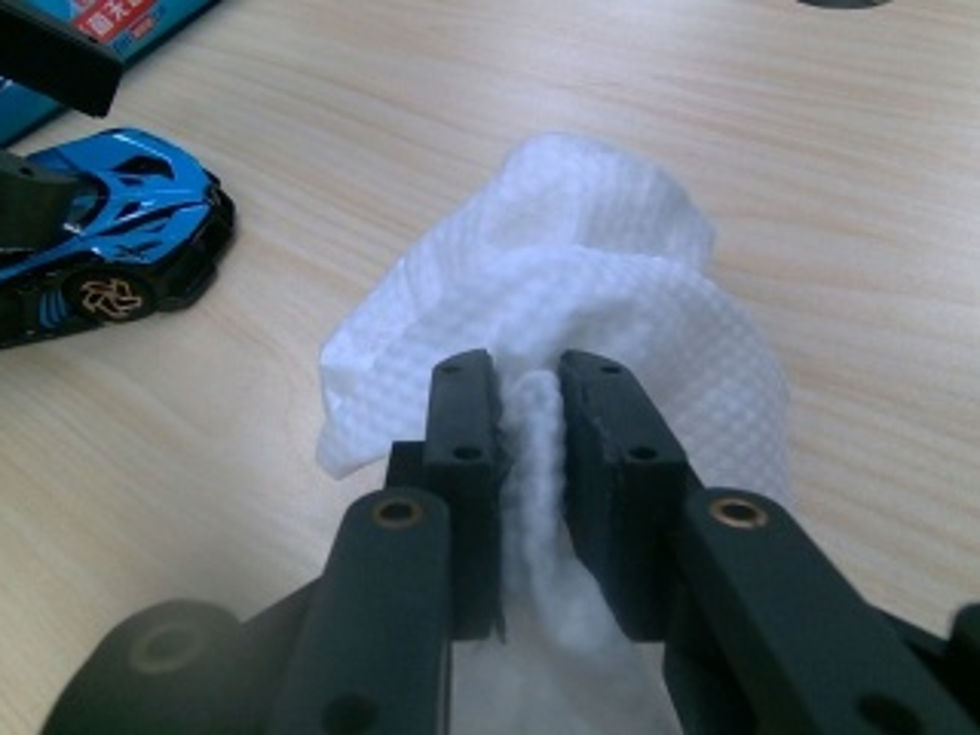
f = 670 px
Relative to the camera, where is the wheel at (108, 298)? Axes are x right, y down, z forward; units are cm. Answer: -10.4, -2.0, 19.3
in camera coordinates (x right, y down, z forward), what is the position of the white wipe? use cm. Answer: 1.6, -1.8, 12.0
